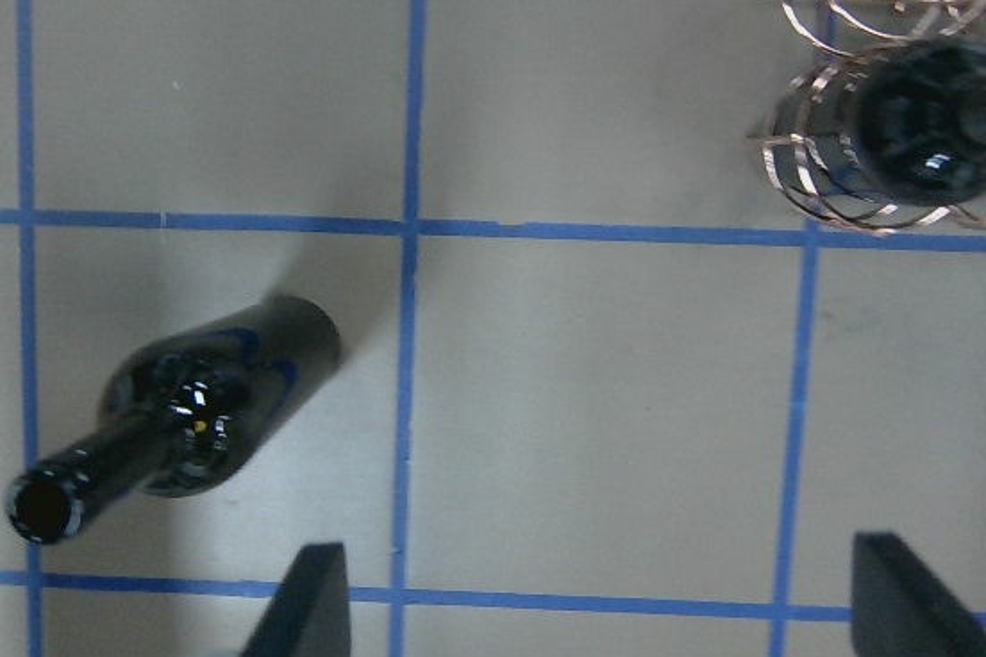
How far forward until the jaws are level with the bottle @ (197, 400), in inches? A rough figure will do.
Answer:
7
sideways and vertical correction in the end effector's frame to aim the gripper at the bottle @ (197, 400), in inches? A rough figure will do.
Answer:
left by 6 and down by 1
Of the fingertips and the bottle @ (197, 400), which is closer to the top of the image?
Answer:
the bottle @ (197, 400)
